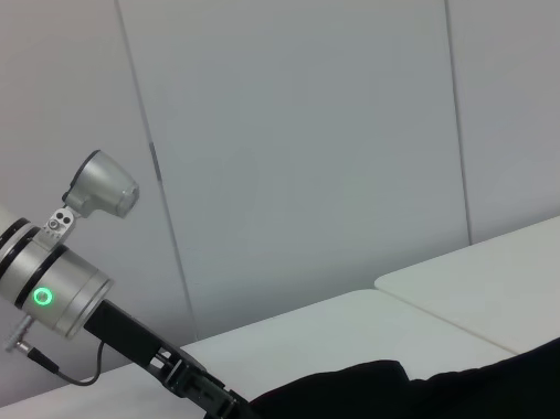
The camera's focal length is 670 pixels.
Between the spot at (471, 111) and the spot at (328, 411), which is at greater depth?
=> the spot at (471, 111)
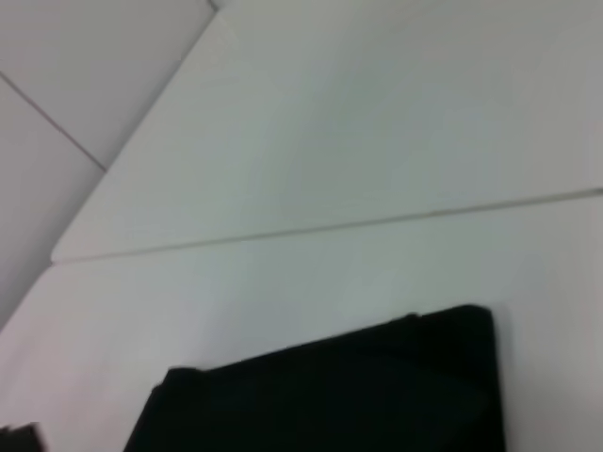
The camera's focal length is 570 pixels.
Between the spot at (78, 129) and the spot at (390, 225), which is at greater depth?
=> the spot at (78, 129)
